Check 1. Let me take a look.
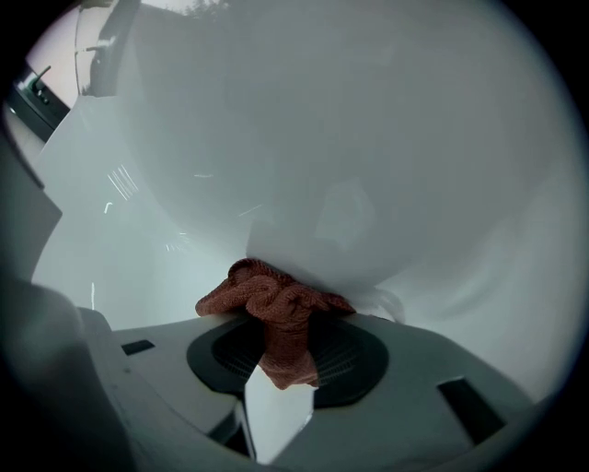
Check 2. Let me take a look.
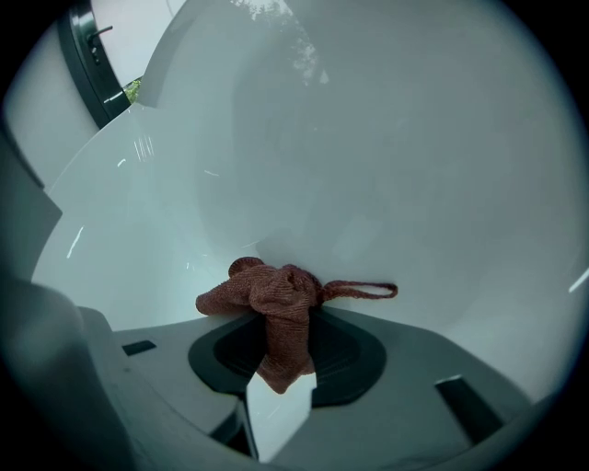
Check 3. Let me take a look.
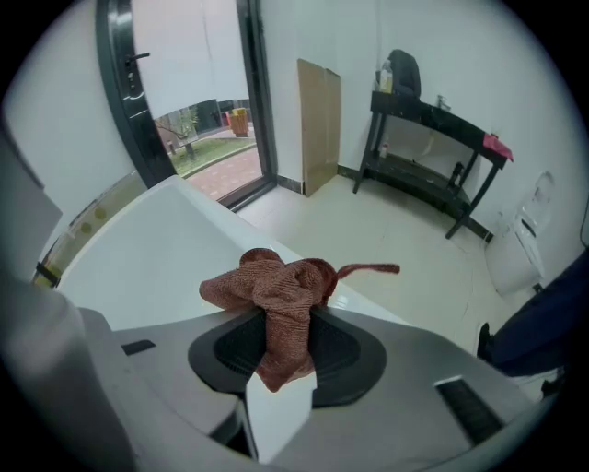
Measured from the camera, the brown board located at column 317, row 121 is 84.5 centimeters away.
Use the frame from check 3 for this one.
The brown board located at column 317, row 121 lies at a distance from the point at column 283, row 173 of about 51.4 centimeters.
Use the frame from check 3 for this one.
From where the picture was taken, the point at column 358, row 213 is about 101.5 centimeters away.
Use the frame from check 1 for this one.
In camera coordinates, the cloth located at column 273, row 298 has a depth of 8.3 centimeters.
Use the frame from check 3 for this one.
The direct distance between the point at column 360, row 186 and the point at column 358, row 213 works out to 42.9 centimeters.
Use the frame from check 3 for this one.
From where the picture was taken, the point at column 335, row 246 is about 83.8 centimeters away.
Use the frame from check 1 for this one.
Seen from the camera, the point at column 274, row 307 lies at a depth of 8.0 centimeters.
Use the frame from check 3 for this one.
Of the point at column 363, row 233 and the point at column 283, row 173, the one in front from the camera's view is the point at column 363, row 233.
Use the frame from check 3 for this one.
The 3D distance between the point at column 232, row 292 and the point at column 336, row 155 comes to 151.7 centimeters.
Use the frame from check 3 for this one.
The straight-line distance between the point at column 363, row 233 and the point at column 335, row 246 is 24.2 centimeters.
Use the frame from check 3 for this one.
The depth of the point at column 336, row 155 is 125.2 centimeters.
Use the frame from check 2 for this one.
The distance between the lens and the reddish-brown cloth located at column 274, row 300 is 8.4 centimeters.
